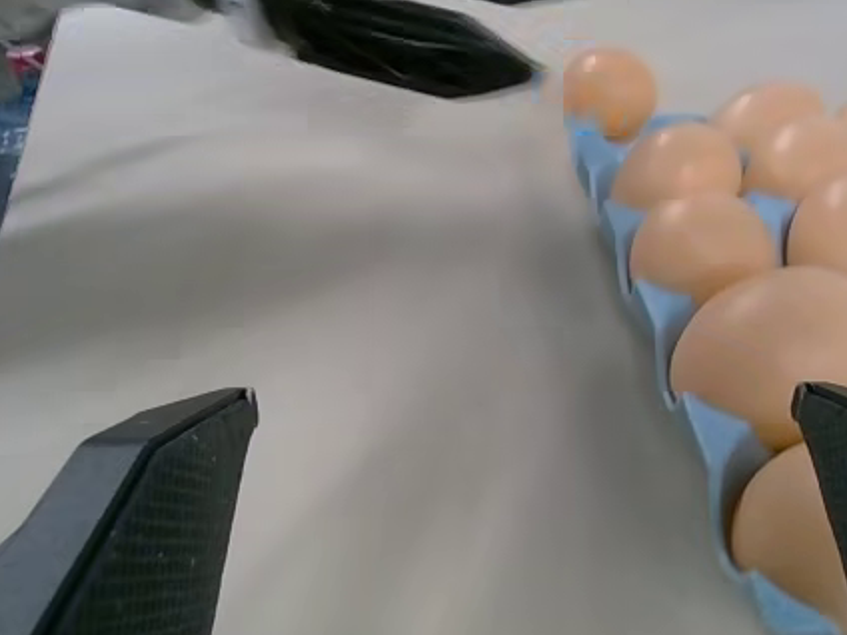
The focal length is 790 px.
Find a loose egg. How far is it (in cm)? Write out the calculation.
Pixel: (610, 90)
Edges: (564, 94), (656, 94)
Size in pixels = 656 − 564 = 92 px
Actual size ≈ 4.3 cm
Depth = focal length × actual size ÷ size in pixels = 790 × 4.3 ÷ 92 = 36.9 cm
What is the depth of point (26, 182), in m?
0.326
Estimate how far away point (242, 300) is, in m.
0.260
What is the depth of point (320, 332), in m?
0.248
